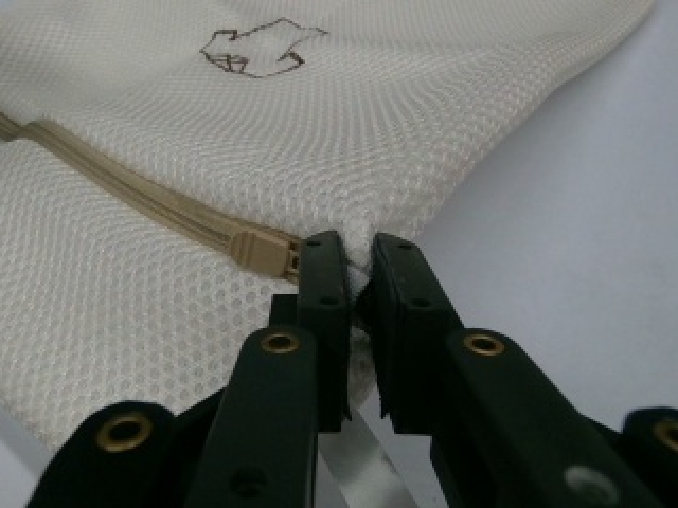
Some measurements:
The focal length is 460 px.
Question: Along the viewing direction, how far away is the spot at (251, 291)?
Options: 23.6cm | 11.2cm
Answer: 11.2cm

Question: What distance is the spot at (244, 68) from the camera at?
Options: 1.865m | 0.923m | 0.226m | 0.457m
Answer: 0.226m

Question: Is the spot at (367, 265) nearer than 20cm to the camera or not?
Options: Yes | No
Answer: Yes

